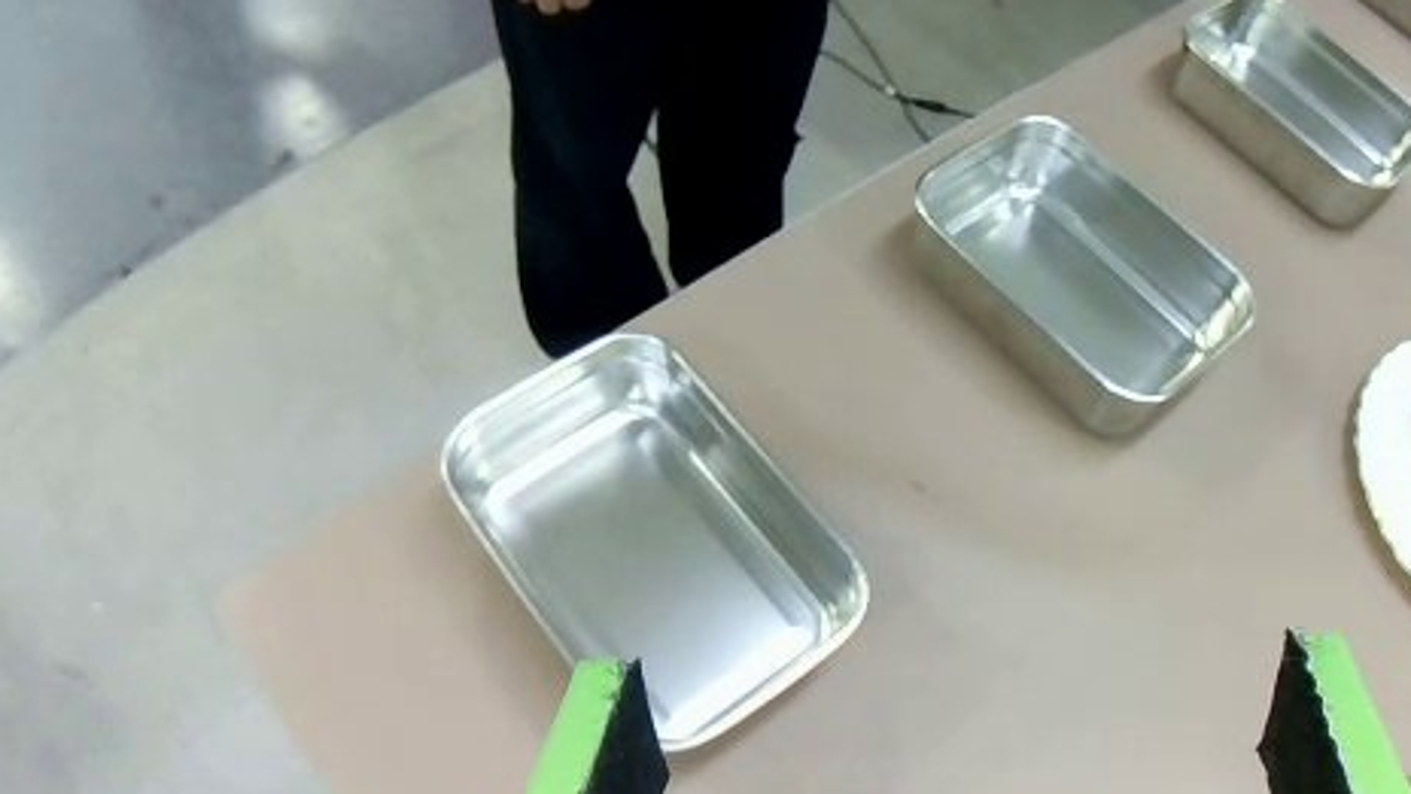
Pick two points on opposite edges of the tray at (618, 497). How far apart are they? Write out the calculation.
True span ≈ 12.6 cm
Edge pixels: (546, 624), (752, 444)
Apparent span = √((752 - 546)² + (624 - 444)²) = 274 px
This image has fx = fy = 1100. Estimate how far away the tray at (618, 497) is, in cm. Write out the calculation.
Distance from the camera = focal length × true span / apparent span = 1100 × 12.6 / 274 = 50.6 cm
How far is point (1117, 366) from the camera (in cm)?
61.7
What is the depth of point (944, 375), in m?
0.599
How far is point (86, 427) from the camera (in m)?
1.416
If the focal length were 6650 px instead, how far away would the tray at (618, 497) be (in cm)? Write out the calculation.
Distance from the camera = focal length × true span / apparent span = 6650 × 12.6 / 274 = 305.8 cm
